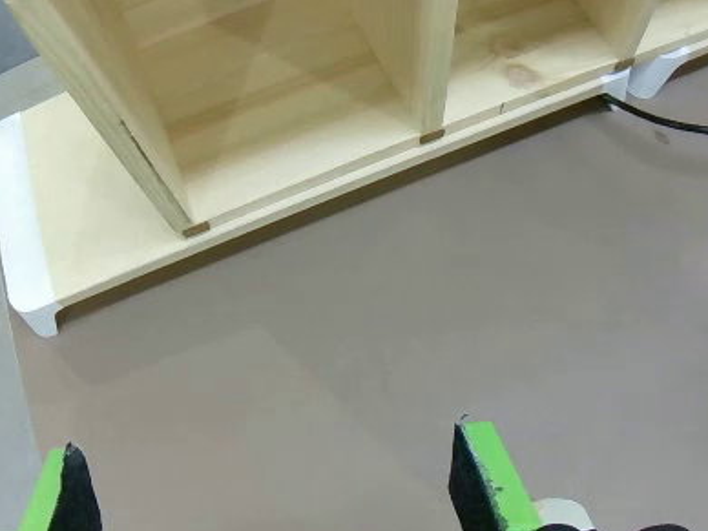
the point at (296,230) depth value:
21 inches
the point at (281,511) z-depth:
19 inches
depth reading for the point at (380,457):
19 inches
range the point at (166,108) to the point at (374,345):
10 inches
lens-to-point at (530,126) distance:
22 inches
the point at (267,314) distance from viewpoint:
21 inches
